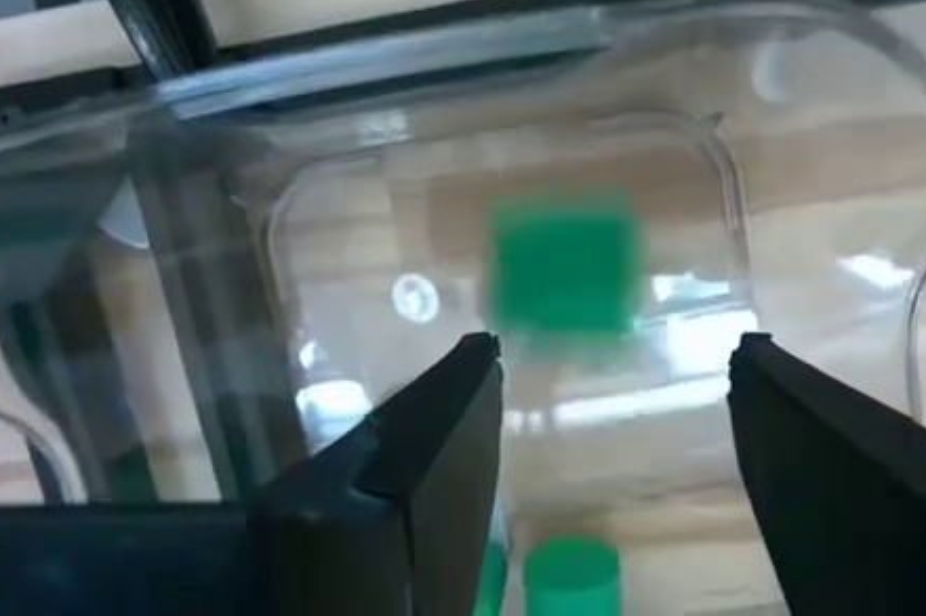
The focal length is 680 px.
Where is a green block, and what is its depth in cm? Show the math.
Pixel: (565, 240)
Endpoints: (491, 267), (640, 267)
Span in the image = 640 − 491 = 149 px
Real span ≈ 4.6 cm
Distance = focal length × real span ÷ span in the image = 680 × 4.6 ÷ 149 = 21.0 cm
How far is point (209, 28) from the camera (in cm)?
19.0
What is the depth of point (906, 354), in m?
0.21
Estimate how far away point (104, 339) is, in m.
0.22
